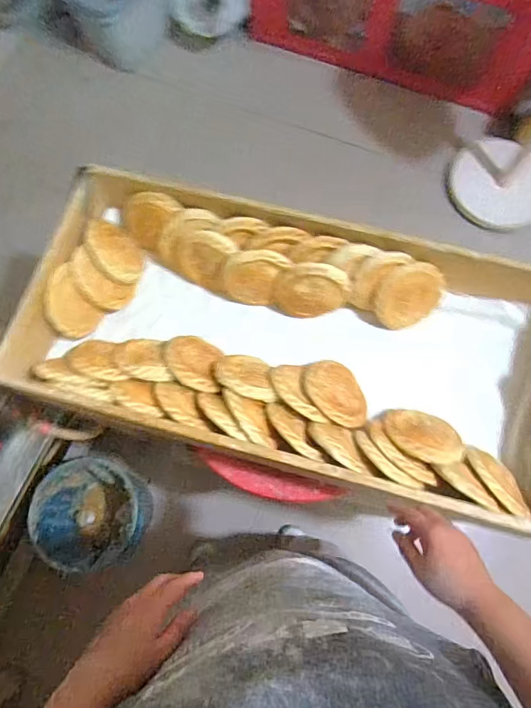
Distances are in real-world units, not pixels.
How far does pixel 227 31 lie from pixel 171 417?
1.68m

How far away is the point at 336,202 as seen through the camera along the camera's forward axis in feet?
6.86

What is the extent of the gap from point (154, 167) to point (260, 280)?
1482 mm

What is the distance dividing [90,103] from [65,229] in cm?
144.8

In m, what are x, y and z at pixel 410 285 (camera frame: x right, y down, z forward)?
(0.252, -0.120, 0.813)

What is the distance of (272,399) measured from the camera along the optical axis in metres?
0.77

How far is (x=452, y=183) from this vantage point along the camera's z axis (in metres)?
1.67

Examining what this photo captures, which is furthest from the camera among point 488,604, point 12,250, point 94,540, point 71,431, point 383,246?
point 12,250

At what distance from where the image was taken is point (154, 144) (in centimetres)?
205.2

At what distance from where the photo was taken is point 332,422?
75.3 centimetres

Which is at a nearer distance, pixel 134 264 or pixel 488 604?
pixel 488 604

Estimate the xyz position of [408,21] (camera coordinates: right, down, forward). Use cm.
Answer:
(49.3, -114.3, 160.7)

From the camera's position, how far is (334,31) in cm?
171.3

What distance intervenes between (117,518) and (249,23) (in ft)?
5.86

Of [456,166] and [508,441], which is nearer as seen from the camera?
[508,441]

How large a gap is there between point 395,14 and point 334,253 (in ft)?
4.31

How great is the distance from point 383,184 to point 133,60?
3.705 feet

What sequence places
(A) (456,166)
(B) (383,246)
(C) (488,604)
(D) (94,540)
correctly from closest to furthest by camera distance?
(C) (488,604)
(B) (383,246)
(D) (94,540)
(A) (456,166)

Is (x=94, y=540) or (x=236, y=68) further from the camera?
(x=236, y=68)

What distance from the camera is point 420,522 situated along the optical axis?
503 millimetres

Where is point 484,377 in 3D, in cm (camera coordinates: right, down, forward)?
(42.8, 4.6, 91.2)

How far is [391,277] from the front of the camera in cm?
80.4

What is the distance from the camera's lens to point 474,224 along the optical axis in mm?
1692
